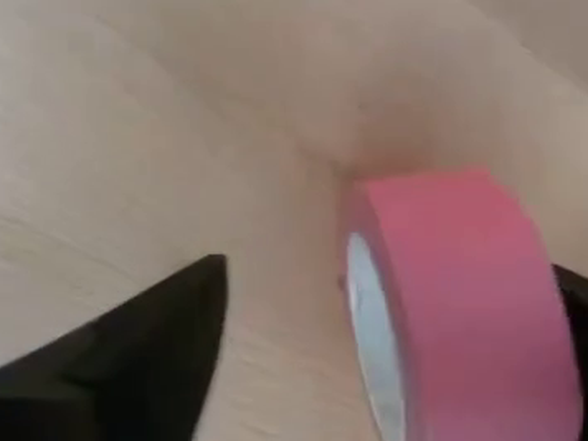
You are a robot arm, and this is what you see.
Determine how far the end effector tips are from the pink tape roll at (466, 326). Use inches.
1.5 inches
